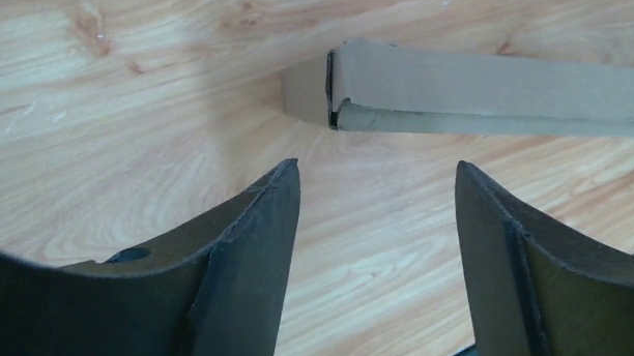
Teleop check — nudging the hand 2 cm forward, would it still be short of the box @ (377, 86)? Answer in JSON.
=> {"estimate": true}
